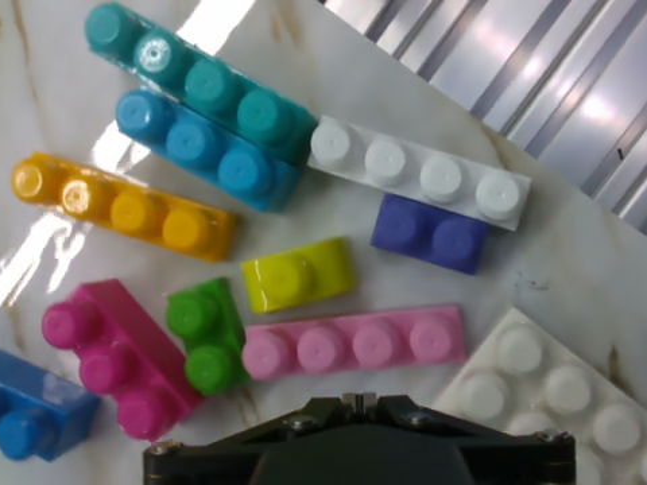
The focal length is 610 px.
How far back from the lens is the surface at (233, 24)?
38.0 cm
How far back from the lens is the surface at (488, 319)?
35.8 cm
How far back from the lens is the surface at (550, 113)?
35.2 cm
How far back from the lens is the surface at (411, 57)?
36.4 cm
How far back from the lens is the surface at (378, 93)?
36.6 cm
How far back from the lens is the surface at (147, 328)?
37.8 cm
